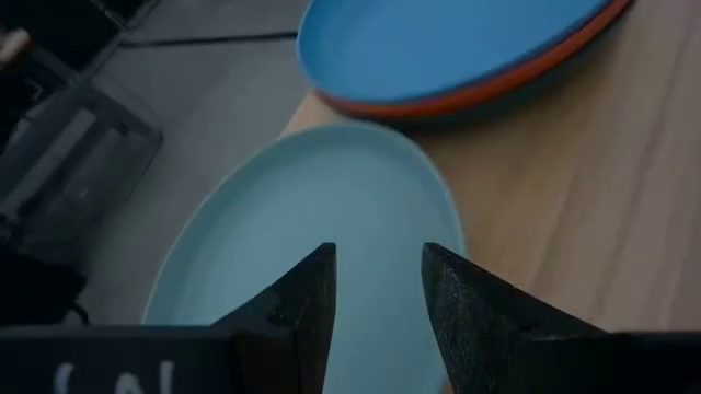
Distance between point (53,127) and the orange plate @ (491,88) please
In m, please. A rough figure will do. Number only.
1.8

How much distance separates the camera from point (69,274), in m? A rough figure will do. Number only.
1.6

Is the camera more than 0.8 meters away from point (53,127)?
yes

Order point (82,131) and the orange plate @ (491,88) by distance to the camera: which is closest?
orange plate @ (491,88)

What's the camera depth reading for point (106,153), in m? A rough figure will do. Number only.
2.0

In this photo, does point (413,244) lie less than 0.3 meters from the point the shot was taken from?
yes

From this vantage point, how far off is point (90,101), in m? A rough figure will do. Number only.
1.6

